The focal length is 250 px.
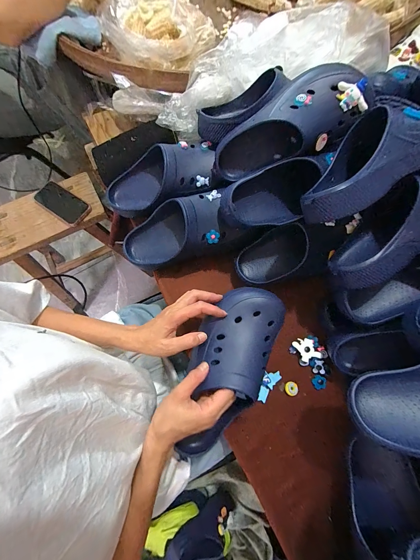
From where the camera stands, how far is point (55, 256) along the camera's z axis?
3.726 feet

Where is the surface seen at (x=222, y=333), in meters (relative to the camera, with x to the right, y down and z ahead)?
(0.020, 0.083, 0.386)

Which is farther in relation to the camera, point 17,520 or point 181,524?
point 181,524

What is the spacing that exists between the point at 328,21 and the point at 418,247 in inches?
16.69

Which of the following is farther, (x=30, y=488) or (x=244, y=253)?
(x=244, y=253)

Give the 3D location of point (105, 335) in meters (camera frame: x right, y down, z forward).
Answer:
(-0.159, 0.085, 0.379)

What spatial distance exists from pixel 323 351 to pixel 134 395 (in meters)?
0.36

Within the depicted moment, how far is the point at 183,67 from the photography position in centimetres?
61.9

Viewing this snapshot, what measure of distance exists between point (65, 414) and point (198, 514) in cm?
83.6

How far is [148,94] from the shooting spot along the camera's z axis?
0.57 m

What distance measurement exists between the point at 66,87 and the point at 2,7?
0.19 meters

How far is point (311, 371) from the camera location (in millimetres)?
483

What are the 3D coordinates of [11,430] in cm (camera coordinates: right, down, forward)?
(-13.5, 10.3, 17.0)

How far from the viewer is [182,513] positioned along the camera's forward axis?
78.7cm

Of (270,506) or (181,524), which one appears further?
(181,524)

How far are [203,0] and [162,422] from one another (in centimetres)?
109.7

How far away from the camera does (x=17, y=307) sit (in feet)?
1.06

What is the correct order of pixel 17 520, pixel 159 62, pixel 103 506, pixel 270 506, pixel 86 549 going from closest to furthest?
pixel 17 520, pixel 86 549, pixel 103 506, pixel 270 506, pixel 159 62

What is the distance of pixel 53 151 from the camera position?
1503 mm

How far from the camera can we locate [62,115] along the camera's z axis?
85.3 cm

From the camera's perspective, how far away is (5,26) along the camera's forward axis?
596mm

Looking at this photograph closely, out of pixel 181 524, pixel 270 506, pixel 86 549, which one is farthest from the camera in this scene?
pixel 181 524

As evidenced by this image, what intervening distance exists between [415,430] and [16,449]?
1.272 ft
